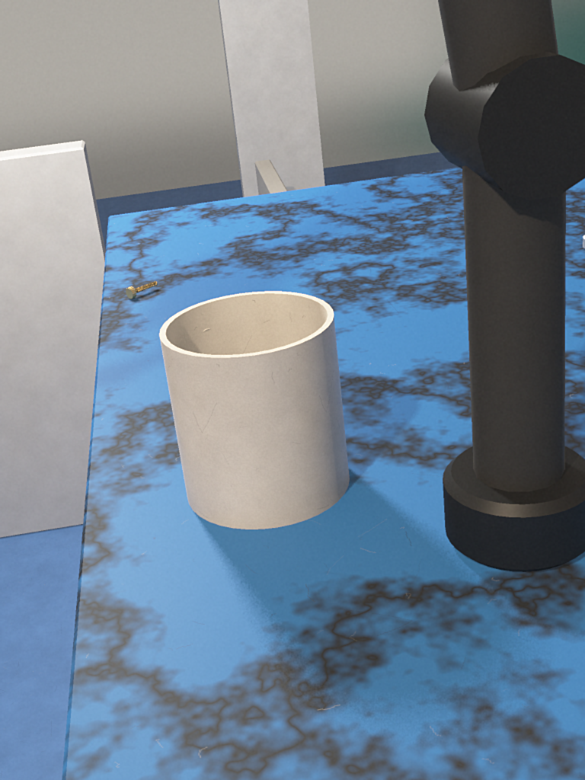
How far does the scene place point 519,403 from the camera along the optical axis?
0.44 m

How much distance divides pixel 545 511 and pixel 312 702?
0.425 ft

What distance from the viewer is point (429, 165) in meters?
4.74

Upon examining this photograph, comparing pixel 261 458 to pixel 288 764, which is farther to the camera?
pixel 261 458

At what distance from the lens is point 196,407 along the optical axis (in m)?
0.50

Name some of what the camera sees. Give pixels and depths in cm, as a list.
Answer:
- bolt (133, 292): 85.2 cm

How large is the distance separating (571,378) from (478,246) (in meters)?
0.24

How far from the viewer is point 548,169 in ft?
1.29

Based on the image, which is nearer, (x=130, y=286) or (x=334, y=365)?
(x=334, y=365)

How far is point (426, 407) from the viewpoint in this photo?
62.2 cm

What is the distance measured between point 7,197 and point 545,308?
164.8cm

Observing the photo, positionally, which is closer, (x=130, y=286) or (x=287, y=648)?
(x=287, y=648)

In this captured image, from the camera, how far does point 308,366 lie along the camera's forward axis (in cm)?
49.5

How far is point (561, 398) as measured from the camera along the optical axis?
0.45 meters

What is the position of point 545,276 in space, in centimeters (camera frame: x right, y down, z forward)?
(10.1, -4.5, 42.0)

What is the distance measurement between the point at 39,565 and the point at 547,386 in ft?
5.90

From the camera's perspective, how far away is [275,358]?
484 mm

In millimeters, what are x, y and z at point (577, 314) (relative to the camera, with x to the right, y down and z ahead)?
(198, -53, 727)
